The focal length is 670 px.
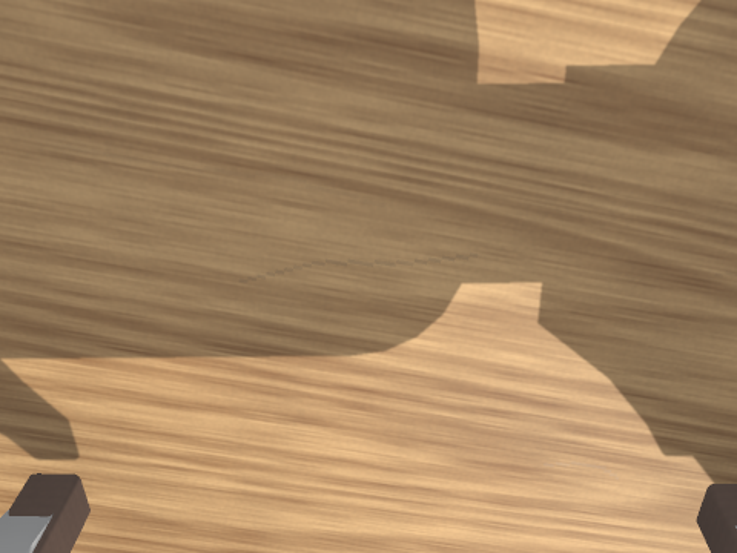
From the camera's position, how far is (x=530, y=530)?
0.402ft

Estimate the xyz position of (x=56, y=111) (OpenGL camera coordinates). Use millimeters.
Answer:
(-40, 21, -88)

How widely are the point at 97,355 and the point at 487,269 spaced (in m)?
0.06

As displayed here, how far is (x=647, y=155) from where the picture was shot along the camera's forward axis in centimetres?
8.9

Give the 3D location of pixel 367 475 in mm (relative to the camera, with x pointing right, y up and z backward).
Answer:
(0, -34, -117)

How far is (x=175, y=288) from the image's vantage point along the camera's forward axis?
0.10 meters

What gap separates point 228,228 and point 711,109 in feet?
0.22

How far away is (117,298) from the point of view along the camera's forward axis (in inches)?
3.97

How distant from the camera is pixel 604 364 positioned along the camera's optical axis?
10.5 centimetres

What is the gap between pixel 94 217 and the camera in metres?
0.10

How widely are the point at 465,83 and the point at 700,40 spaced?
29mm

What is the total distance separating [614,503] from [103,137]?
4.03 inches

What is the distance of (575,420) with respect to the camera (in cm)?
11.0

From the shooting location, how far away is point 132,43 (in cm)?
8.3

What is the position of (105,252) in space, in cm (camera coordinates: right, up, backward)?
(-3.8, 0.3, -9.7)

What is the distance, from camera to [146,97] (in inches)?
3.40

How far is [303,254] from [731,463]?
81mm
